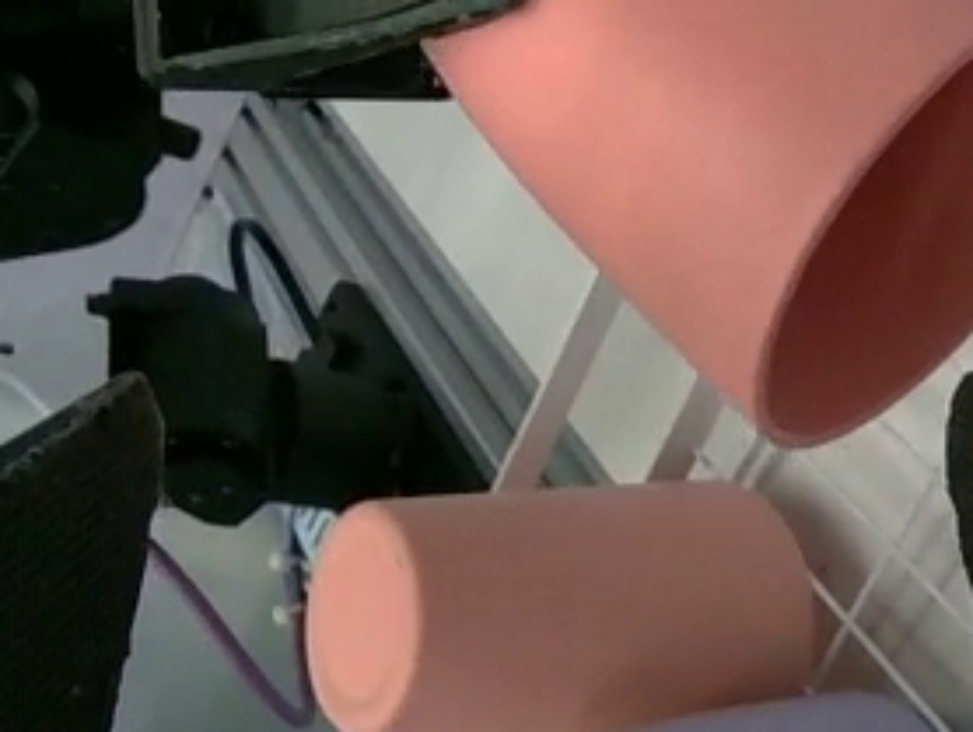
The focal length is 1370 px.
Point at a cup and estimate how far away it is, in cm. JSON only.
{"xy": [547, 618], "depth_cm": 35.6}
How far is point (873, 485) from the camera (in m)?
0.423
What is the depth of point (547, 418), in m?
0.424
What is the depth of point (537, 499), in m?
0.386
